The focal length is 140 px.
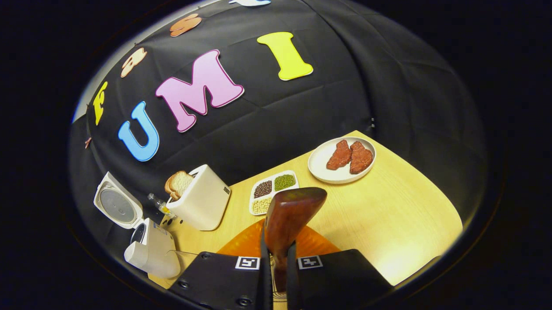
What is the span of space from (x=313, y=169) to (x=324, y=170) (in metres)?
0.03

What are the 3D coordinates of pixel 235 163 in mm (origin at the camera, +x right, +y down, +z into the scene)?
(-184, 41, 622)

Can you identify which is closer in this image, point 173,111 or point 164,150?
point 173,111

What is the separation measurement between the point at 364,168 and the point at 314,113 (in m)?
0.37

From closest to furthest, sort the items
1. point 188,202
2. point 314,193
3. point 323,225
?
point 314,193, point 323,225, point 188,202

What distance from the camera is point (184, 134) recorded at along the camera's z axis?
527 mm

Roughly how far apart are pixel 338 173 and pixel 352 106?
452 mm

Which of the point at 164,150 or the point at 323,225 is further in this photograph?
the point at 164,150

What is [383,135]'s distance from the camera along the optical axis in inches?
23.38

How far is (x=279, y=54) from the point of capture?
0.44m

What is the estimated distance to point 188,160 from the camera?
0.58 m

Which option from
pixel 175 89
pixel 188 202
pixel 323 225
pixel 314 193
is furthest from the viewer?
pixel 175 89

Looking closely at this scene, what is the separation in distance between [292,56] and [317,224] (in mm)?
665

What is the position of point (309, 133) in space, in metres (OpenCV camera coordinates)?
(0.149, -0.110, 0.611)

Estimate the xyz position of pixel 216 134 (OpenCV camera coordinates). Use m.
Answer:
(-0.248, -0.099, 0.555)

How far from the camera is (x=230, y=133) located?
563mm

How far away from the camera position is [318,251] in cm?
7.2

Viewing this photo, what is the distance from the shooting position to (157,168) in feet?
1.84

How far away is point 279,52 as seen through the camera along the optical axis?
1.433ft

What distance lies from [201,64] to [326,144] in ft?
2.04

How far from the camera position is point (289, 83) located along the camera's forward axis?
506mm

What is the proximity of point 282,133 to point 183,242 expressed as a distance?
2.191 feet

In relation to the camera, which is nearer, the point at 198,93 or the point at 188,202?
the point at 188,202
